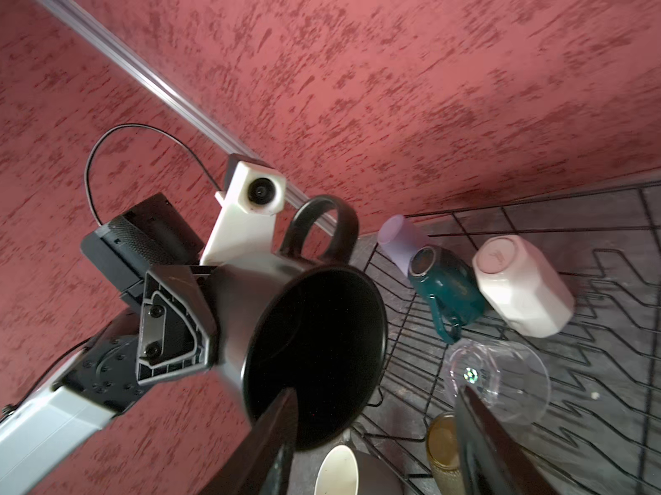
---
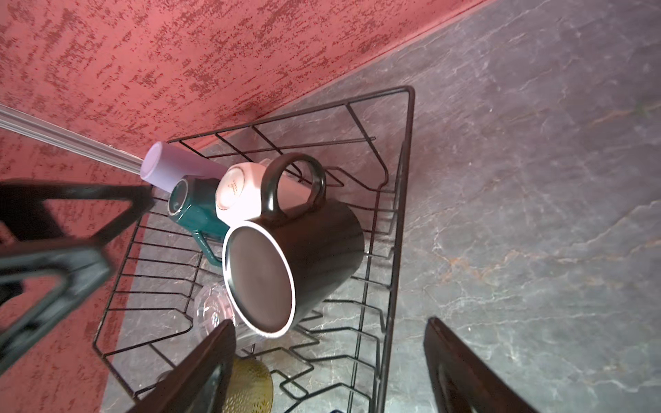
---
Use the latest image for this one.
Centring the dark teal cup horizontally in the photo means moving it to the right.
